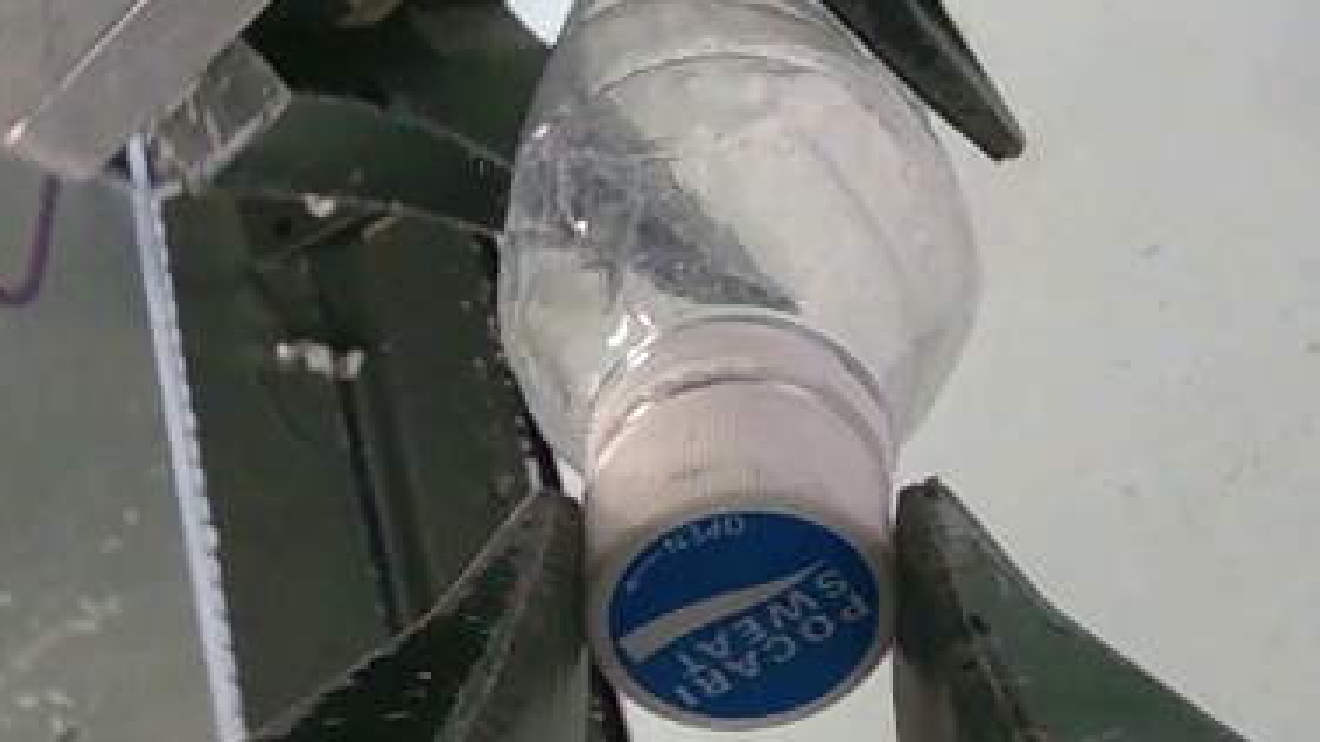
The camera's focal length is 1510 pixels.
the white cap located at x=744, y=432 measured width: 2.6 centimetres
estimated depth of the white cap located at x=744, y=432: 13.1 centimetres
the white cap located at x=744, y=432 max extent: 3.7 centimetres
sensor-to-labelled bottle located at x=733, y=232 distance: 17.1 centimetres
